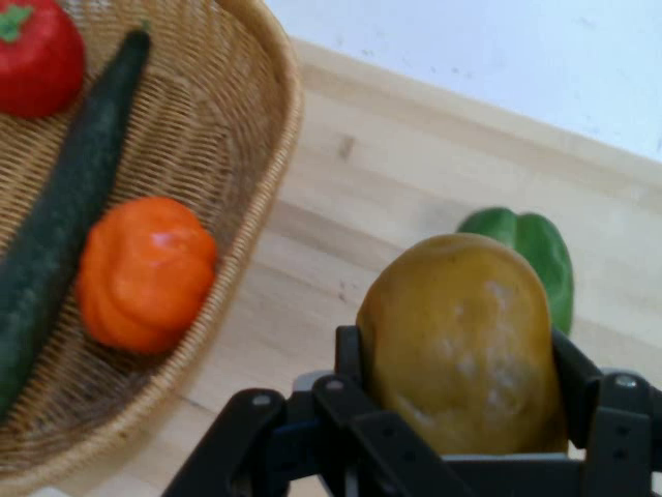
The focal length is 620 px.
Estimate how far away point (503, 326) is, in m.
0.151
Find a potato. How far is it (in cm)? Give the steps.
Pixel: (460, 343)
Edge pixels: (364, 364), (550, 336)
Apparent size = √((550 − 364)² + (364 − 336)²) = 188 px
Actual size ≈ 4.8 cm
Depth = focal length × actual size / apparent size = 620 × 4.8 / 188 = 15.8 cm
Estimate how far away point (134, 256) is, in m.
0.310
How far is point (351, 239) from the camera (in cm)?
40.5
